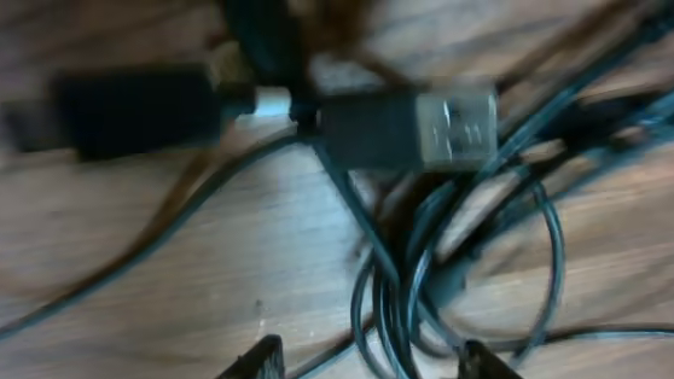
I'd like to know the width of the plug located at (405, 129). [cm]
Just about 1.3 centimetres.
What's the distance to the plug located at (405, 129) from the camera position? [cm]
Around 6.3 centimetres.
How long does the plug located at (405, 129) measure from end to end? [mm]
It comes to about 30 millimetres.
